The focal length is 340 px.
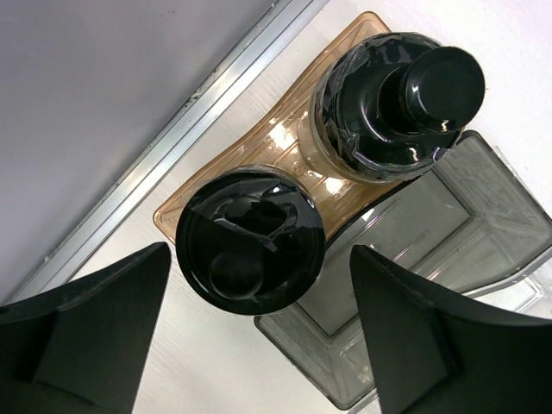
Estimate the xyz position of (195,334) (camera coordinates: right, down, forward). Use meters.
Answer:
(-0.060, 0.094, 0.261)

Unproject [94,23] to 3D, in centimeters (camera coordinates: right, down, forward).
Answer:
(-7.6, -8.0, 14.1)

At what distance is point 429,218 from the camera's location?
0.800 feet

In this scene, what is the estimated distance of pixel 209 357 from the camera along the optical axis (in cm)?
26.3

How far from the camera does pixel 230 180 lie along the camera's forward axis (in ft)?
0.429

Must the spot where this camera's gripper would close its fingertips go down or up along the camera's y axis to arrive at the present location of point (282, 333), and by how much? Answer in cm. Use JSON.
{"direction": "down", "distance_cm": 5.6}

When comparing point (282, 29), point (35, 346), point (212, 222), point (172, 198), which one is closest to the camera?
point (35, 346)

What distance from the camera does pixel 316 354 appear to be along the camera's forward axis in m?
0.223

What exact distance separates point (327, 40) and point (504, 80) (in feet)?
0.416

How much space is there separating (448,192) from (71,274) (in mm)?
306

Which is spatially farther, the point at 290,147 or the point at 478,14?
the point at 478,14

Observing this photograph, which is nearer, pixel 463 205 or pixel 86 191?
pixel 463 205

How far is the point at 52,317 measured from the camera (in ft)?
0.242

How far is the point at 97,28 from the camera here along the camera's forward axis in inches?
5.69

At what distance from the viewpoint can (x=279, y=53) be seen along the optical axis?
0.236m

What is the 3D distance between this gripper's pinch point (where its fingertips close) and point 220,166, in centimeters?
6.5

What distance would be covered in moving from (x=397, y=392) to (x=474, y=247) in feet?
0.587

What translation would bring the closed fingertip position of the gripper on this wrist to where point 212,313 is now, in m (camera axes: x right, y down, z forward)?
(-0.041, 0.061, 0.109)

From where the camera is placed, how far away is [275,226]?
0.129 m

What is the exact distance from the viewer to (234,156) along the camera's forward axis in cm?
19.5

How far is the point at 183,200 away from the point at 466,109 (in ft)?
0.464

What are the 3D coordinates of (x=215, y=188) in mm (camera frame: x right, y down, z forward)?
(-22, -9, 131)

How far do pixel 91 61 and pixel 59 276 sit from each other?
0.206 metres

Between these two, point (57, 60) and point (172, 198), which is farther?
point (172, 198)

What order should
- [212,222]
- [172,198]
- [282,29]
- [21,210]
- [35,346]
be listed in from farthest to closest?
[282,29] → [21,210] → [172,198] → [212,222] → [35,346]

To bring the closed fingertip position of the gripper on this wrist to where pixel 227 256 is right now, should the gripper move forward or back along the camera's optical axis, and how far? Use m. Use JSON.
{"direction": "back", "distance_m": 0.020}

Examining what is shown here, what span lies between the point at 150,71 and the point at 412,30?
0.582 ft
